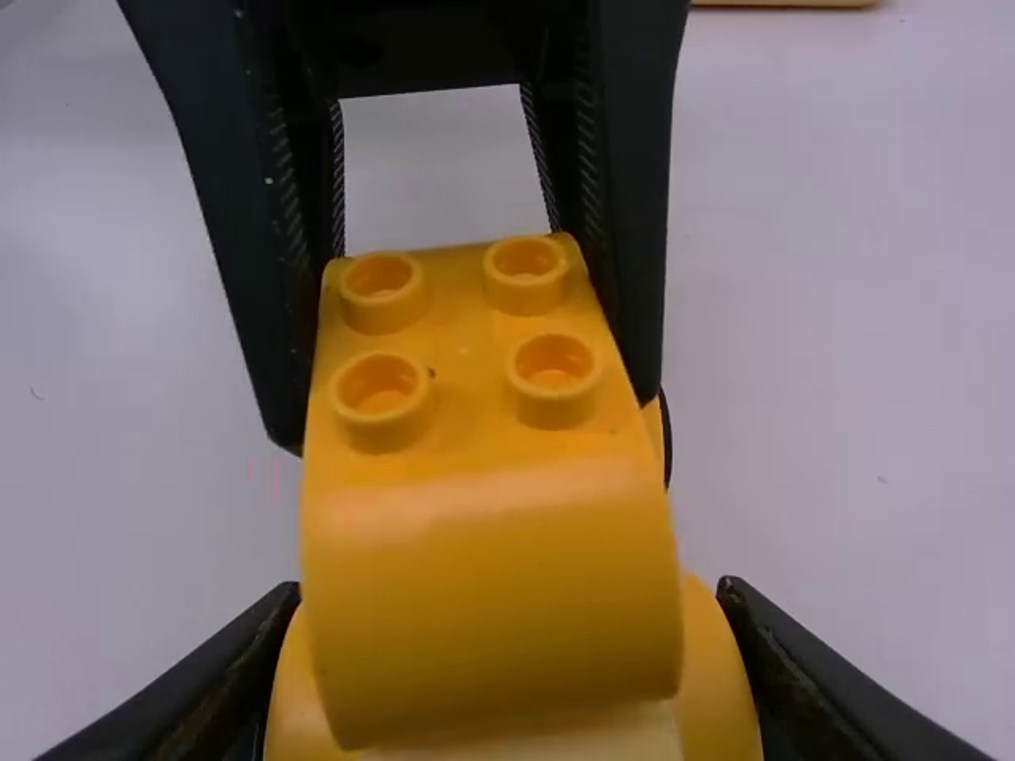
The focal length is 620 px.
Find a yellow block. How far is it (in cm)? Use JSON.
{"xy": [487, 554], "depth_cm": 5.8}
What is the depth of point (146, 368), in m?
0.15
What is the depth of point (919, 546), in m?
0.12
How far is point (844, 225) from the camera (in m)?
0.20
